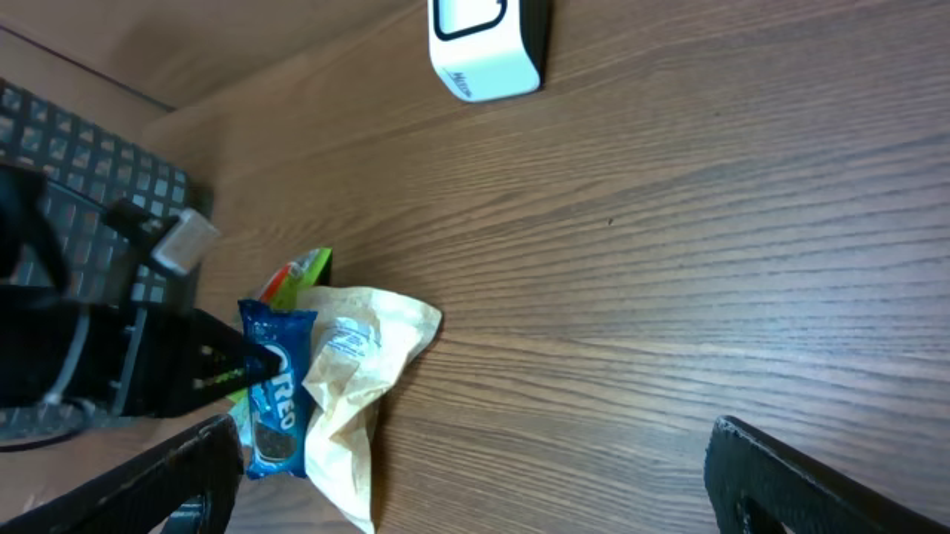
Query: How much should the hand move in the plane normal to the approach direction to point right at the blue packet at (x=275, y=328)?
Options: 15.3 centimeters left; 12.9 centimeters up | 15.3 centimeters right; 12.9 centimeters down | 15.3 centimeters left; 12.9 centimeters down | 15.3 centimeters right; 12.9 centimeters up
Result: 15.3 centimeters left; 12.9 centimeters down
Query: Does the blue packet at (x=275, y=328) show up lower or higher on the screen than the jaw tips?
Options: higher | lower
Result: higher
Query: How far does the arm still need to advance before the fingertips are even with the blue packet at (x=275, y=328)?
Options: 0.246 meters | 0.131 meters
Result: 0.246 meters
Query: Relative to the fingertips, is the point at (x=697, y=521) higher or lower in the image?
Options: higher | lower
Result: lower
